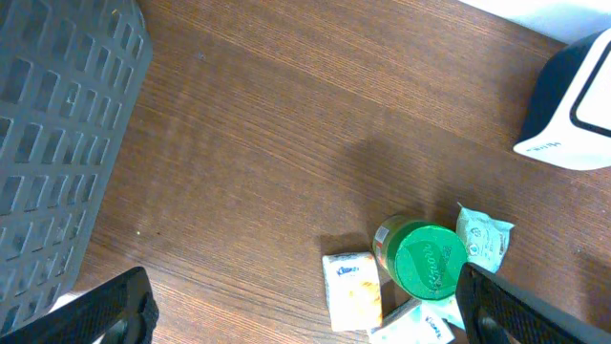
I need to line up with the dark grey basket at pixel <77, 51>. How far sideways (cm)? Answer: 16.9 centimeters to the left
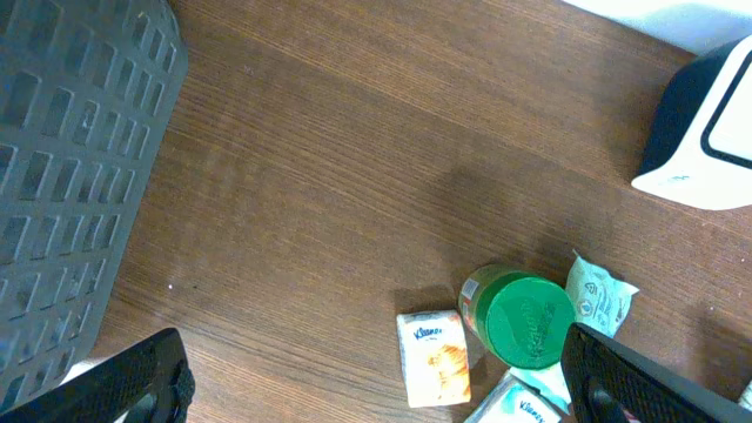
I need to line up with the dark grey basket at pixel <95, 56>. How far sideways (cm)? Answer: 16.8 centimeters to the left
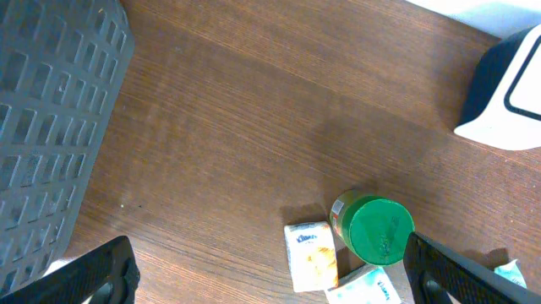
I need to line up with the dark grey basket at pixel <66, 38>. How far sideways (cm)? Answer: 16.3 centimeters to the left
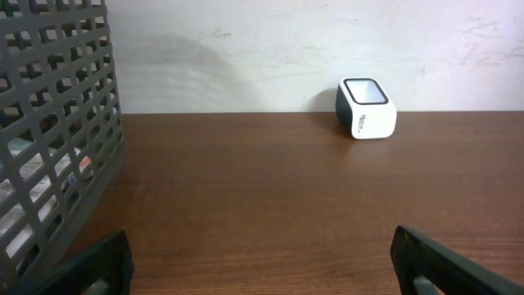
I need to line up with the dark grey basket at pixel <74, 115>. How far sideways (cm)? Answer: 20.1 centimeters to the left
